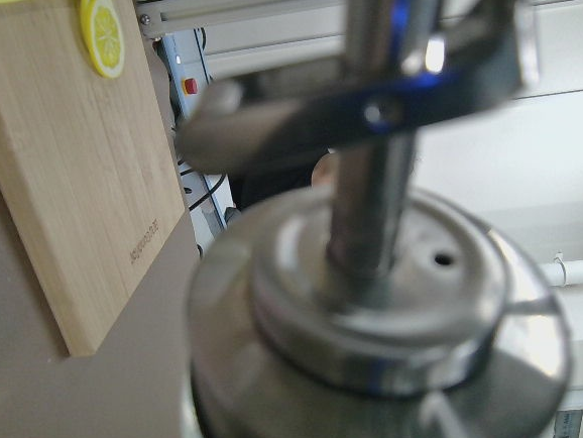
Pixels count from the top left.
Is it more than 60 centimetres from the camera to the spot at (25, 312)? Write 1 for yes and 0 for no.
0

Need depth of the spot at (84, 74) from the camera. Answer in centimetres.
Approx. 33 centimetres.

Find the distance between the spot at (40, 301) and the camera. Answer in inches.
Approx. 11 inches.

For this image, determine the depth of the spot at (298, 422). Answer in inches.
Approx. 4 inches.

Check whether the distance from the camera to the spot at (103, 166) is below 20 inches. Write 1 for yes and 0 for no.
1

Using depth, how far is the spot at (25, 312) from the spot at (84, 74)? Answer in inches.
Approx. 7 inches.

